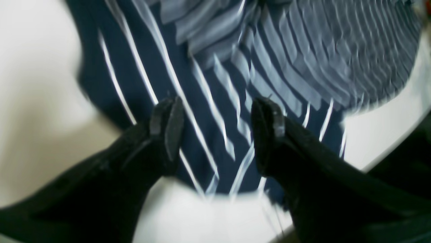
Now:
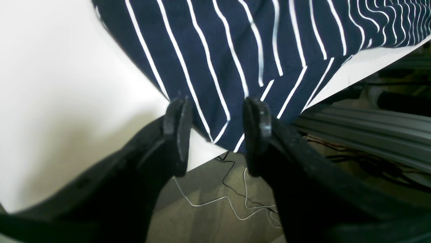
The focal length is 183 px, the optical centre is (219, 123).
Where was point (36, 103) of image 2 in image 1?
out of view
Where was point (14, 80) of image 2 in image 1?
out of view
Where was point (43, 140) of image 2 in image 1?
out of view
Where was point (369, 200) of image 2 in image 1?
on the gripper
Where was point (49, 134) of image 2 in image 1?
out of view
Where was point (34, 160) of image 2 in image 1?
out of view
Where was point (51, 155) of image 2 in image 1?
out of view
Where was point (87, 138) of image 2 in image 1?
out of view
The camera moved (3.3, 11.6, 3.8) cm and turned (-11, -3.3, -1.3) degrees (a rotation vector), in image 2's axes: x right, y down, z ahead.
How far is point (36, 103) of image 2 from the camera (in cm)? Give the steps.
Same point in image 1: out of view, so can't triangulate
Estimated depth ≈ 15.1 cm
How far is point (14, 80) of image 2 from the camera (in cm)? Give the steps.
Same point in image 1: out of view, so can't triangulate
Estimated depth ≈ 14.4 cm
